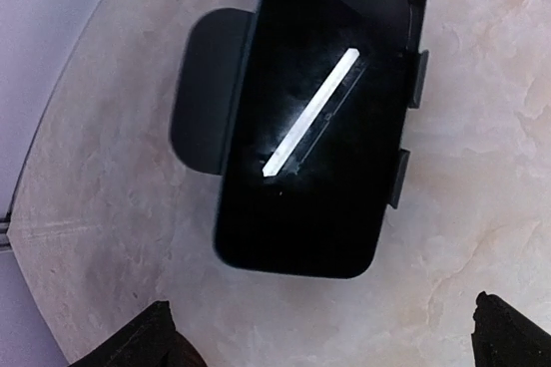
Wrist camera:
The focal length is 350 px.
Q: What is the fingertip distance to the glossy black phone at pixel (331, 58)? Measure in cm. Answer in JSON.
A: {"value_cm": 9.4}
